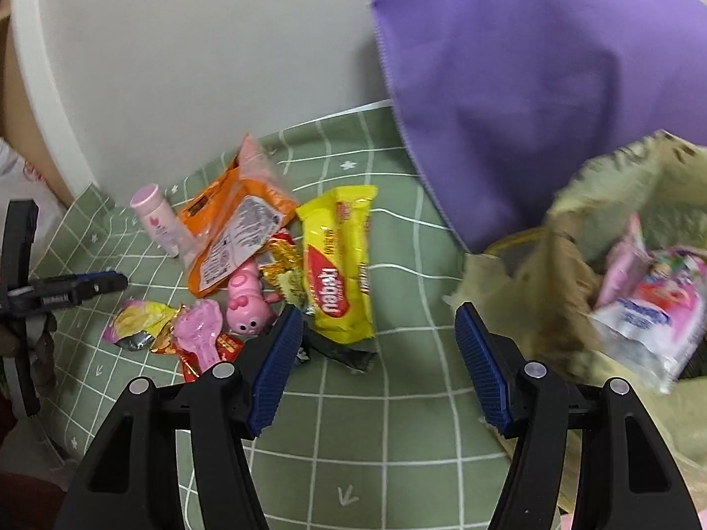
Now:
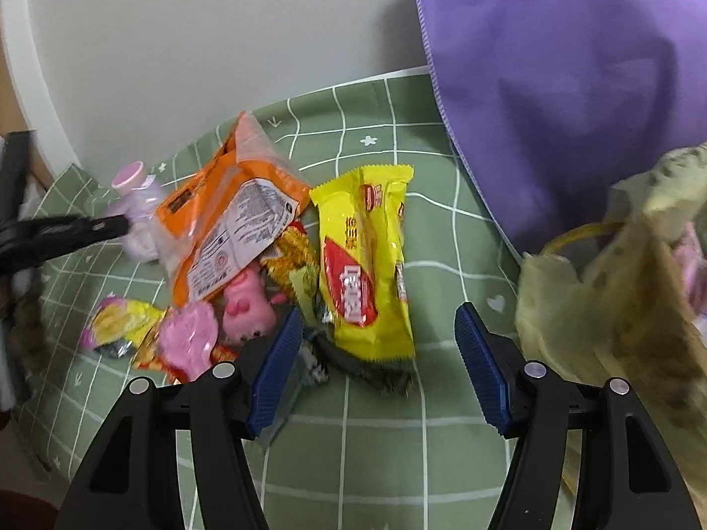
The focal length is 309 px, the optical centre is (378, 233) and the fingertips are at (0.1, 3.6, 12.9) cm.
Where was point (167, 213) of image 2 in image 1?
[187, 216]
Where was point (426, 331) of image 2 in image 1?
[385, 319]
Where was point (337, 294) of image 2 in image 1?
[317, 291]
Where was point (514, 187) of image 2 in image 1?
[475, 200]
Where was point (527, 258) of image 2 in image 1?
[468, 257]
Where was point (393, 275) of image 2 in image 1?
[357, 274]
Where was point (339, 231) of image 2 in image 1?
[319, 240]
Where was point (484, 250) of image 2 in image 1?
[444, 255]
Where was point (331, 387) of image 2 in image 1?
[311, 365]
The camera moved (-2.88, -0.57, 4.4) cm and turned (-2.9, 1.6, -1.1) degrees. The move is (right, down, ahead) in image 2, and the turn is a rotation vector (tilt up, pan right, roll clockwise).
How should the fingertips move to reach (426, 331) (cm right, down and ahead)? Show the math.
In image 1: (385, 319)
Lens distortion: small
Without the rotation = (385, 319) rotated by (2.9, -1.6, 1.1) degrees = (375, 302)
Disparity in x = 375 - 426 = -51 px
Pixels from centre = 375 - 378 = -3 px
Depth = (focal length * move right - pixels from centre * move ahead) / disparity = (309 * (-2.88) - (-3) * 4.4) / (-51) = (-889.92 - (-13.2)) / (-51) = -876.72 / (-51) = 17.2 cm
Right of the camera ~ 2.8 cm
Down from the camera ~ 5.7 cm
From the fingertips = (right, down, depth) - fingertips = (2.8, 5.7, 17.2) - (0.1, 3.6, 12.9) = (2.7, 2.1, 4.3) cm
Between the fingers? no
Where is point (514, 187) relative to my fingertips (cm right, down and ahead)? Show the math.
In image 1: (475, 200)
Lens distortion: too large to triangulate
Depth by eye ~ 22.8 cm
Right of the camera ~ 10.9 cm
Down from the camera ~ -3.7 cm
From the fingertips = (right, down, depth) - fingertips = (10.9, -3.7, 22.8) - (0.1, 3.6, 12.9) = (10.8, -7.3, 9.9) cm
Between the fingers? no
